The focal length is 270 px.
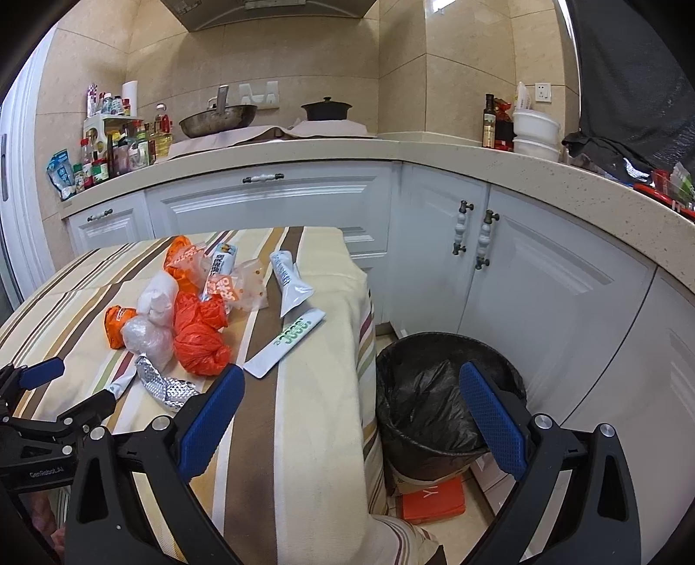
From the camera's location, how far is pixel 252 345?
8.72 inches

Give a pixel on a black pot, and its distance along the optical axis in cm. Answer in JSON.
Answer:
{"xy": [326, 109], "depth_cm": 82.3}

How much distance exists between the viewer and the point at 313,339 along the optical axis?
0.231 m

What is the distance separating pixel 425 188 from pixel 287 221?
410 mm

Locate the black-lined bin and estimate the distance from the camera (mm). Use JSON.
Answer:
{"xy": [448, 391], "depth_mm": 469}

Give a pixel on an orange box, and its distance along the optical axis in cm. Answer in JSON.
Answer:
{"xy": [435, 500], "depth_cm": 47.9}

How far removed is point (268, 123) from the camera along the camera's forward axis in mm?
1032

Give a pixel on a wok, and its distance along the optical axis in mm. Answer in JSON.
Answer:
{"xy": [217, 120], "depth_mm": 685}

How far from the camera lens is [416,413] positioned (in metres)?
0.433

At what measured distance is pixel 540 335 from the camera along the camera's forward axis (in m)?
0.350

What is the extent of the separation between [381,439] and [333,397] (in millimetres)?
282

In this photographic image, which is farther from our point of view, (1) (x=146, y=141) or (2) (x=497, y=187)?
(1) (x=146, y=141)

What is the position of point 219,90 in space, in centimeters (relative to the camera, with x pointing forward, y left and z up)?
(50.0, 35.7, 54.8)

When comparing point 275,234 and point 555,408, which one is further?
point 275,234

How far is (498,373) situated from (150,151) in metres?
1.316

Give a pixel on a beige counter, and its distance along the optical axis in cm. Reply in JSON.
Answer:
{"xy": [391, 150], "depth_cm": 70.8}

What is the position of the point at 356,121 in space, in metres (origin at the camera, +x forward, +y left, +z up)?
(1.125, -0.025, 0.847)

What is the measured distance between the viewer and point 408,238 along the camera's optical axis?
803 mm

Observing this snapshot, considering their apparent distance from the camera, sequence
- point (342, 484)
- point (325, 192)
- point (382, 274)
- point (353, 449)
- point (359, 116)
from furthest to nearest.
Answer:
point (359, 116), point (382, 274), point (325, 192), point (353, 449), point (342, 484)

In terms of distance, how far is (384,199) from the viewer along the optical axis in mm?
808

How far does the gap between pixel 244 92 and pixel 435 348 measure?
4.052 ft

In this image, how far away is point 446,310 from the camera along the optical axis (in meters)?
0.643
